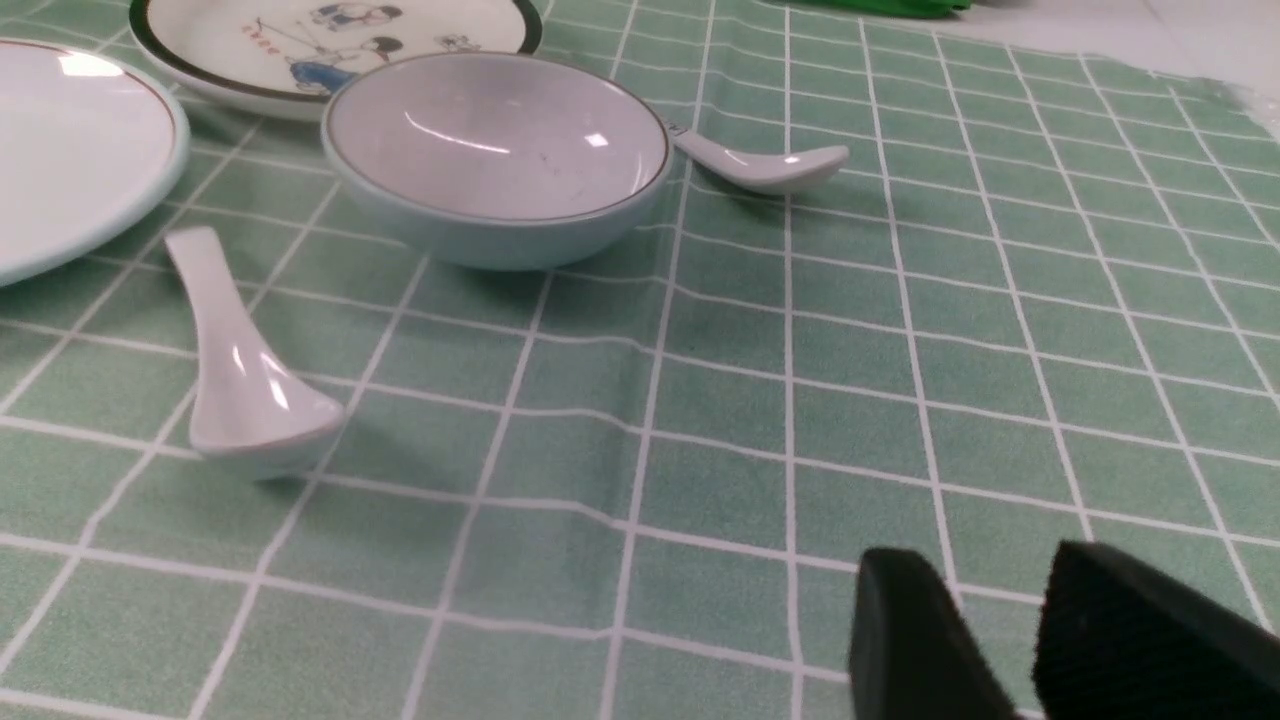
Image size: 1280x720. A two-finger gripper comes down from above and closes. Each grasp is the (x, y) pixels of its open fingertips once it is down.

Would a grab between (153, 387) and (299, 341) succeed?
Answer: Yes

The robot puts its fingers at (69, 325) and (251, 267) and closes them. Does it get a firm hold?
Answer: No

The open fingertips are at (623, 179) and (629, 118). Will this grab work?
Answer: No

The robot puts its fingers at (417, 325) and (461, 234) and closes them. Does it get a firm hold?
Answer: Yes

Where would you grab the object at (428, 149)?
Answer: [[303, 181], [448, 190]]

